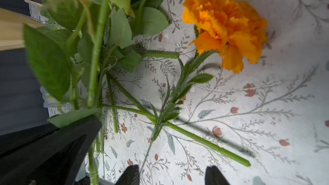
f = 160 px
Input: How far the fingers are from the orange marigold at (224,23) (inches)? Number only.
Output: 4.0
